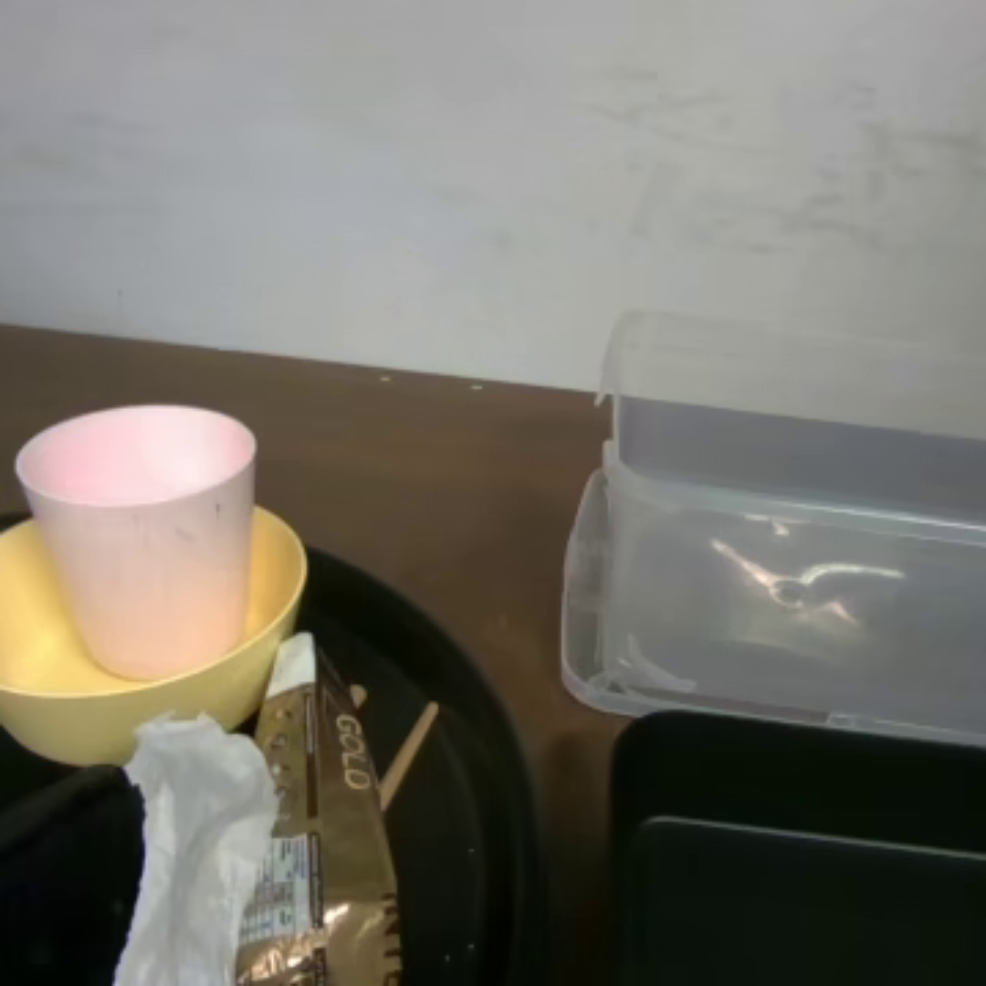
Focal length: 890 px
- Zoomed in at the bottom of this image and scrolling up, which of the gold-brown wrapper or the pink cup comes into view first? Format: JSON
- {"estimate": "the gold-brown wrapper"}
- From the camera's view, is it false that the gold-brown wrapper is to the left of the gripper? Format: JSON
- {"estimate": "no"}
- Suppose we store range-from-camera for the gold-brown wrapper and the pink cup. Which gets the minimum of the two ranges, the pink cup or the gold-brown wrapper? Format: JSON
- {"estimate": "the gold-brown wrapper"}
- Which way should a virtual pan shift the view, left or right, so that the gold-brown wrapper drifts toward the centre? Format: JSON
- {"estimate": "left"}
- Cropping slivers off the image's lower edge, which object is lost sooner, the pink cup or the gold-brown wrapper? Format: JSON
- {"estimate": "the gold-brown wrapper"}
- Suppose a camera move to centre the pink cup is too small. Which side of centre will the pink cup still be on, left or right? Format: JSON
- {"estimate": "left"}
